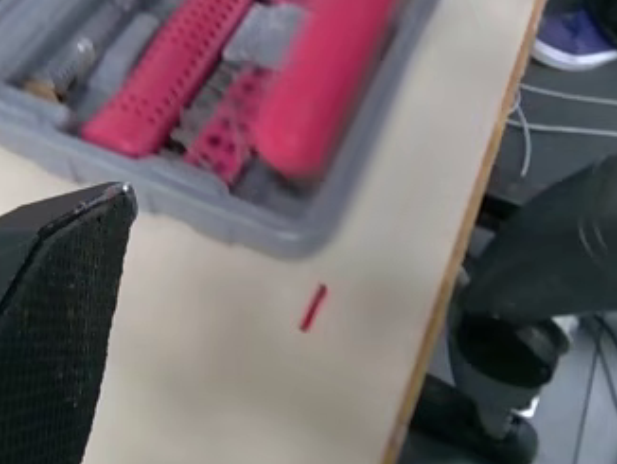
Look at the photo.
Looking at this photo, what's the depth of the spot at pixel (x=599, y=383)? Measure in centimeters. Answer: 100.9 cm
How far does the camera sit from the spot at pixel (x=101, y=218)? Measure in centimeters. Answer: 8.9 cm
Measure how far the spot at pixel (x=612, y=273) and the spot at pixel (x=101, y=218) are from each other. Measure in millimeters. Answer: 440 mm
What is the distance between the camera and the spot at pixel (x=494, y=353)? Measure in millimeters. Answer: 636 mm
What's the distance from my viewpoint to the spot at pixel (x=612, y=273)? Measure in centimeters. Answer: 47.0 cm
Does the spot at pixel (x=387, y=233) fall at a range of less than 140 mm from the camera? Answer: no
